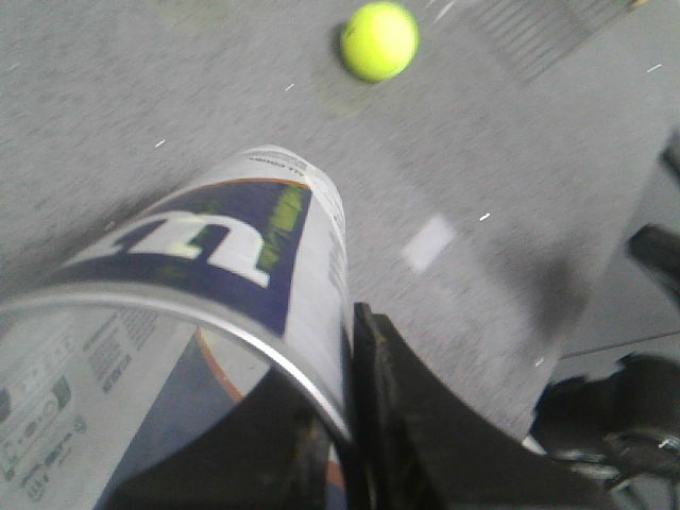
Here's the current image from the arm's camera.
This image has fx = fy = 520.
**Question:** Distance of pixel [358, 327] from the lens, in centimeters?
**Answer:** Roughly 11.9 cm.

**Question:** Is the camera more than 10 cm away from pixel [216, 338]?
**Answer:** yes

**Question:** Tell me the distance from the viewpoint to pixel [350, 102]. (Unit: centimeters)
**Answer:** Somewhere near 45.6 cm.

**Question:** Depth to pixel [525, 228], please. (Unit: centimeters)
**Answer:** The camera is 51.4 cm from pixel [525, 228].

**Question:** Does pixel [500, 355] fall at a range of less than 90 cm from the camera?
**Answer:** yes

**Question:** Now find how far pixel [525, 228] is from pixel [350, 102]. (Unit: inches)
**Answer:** Estimated: 8.4 in.

